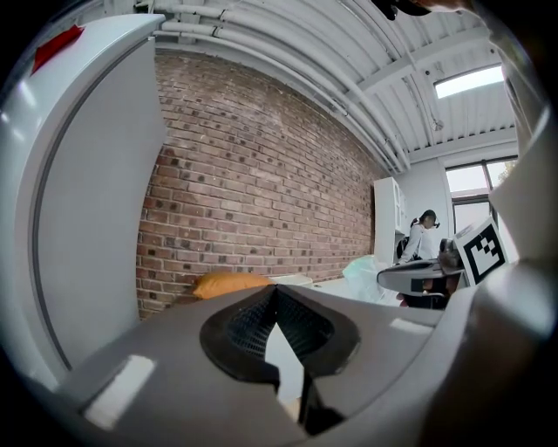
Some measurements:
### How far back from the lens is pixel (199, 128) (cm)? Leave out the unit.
62.5

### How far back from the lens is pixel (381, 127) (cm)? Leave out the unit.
131.4

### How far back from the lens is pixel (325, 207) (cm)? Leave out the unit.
110.2

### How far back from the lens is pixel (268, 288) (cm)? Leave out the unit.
10.0

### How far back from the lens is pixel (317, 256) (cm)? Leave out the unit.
103.1

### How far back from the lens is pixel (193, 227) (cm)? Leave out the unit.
61.4

